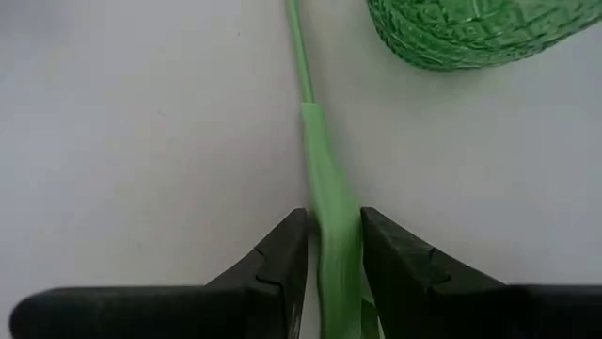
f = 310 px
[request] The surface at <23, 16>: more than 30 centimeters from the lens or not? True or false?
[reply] false
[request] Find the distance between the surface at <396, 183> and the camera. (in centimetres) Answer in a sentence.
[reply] The depth is 10.6 centimeters.
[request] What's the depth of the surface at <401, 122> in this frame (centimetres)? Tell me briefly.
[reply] Approximately 10.7 centimeters.
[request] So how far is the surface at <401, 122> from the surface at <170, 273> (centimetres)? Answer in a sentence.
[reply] The distance is about 9.6 centimeters.
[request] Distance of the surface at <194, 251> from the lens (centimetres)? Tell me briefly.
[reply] Looks like 10.7 centimeters.
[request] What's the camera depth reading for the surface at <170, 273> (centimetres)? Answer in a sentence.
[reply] The camera is 10.7 centimeters from the surface at <170, 273>.
